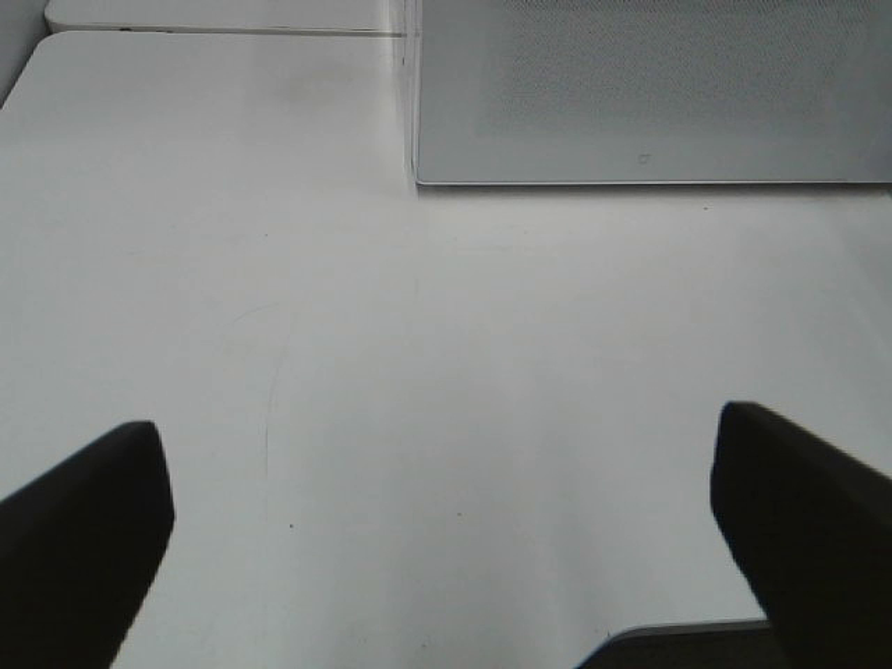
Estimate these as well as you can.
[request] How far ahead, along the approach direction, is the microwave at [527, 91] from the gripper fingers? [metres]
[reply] I'd say 0.414 metres.
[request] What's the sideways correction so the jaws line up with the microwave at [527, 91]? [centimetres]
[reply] Around 6.6 centimetres to the right.
